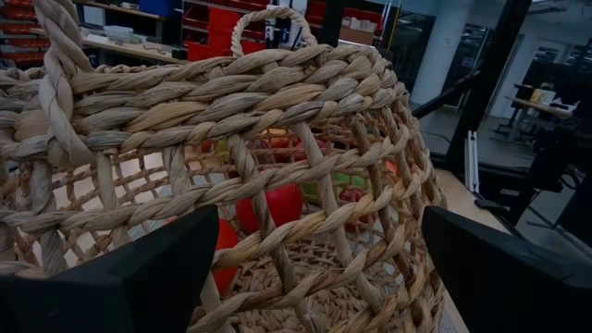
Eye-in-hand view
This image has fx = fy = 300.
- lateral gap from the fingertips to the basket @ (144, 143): 2.7 inches to the left
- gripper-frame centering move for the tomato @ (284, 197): 1.1 inches to the left, 3.7 inches down
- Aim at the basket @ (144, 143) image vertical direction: up
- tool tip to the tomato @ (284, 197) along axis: 8.7 inches
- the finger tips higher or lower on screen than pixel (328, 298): higher
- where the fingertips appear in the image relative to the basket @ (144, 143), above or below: below
